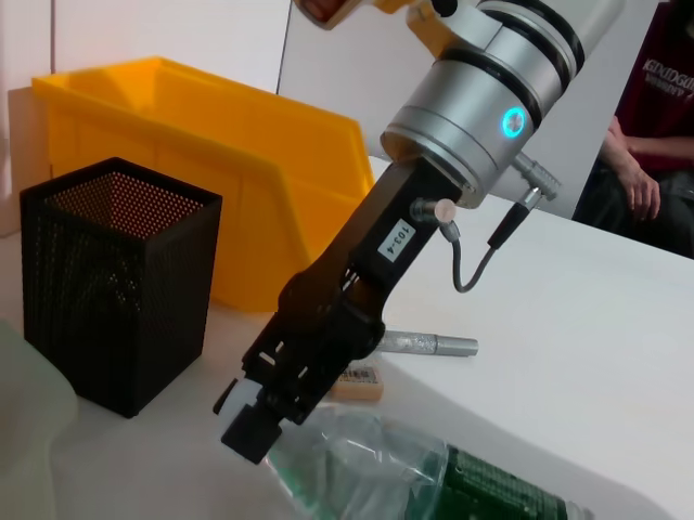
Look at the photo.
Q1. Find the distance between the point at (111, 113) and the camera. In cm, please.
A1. The point at (111, 113) sits about 42.2 centimeters away.

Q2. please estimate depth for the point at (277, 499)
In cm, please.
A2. Looks like 32.9 centimeters.

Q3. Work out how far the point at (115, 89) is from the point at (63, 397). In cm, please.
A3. Somewhere around 30.0 centimeters.

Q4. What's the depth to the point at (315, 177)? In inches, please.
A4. 21.1 inches, roughly.

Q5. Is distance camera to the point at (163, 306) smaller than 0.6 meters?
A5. yes

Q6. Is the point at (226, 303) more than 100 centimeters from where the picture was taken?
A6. no

